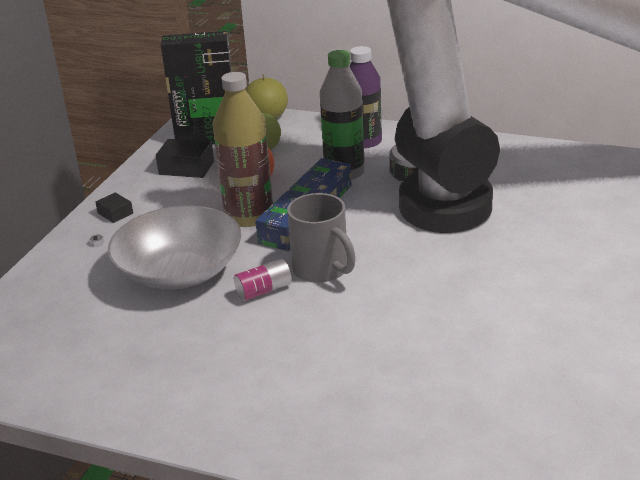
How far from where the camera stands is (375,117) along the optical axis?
147.0 cm

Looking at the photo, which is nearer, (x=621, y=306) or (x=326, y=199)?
(x=621, y=306)

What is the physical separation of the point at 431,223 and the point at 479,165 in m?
0.10

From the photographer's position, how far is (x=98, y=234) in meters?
1.31

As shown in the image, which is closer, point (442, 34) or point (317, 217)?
point (442, 34)

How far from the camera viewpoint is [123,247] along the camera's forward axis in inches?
49.07

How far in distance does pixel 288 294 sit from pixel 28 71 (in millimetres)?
748

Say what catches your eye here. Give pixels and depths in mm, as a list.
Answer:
- block (114,207): 1348 mm
- bottle (342,114): 1358 mm

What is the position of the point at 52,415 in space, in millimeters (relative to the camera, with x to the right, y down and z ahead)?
(-277, 181, 1039)

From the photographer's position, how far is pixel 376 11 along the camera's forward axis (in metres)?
1.74

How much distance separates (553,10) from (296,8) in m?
0.72

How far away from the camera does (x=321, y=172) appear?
1.36 m

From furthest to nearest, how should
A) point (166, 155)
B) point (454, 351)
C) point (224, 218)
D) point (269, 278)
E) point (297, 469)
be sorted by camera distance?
point (166, 155) → point (224, 218) → point (269, 278) → point (454, 351) → point (297, 469)

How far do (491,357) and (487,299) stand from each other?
4.10 inches

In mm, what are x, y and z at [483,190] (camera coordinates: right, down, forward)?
(212, -64, 1301)

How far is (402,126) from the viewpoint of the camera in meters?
1.28

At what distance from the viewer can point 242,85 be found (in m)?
1.24

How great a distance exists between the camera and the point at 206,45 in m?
1.44
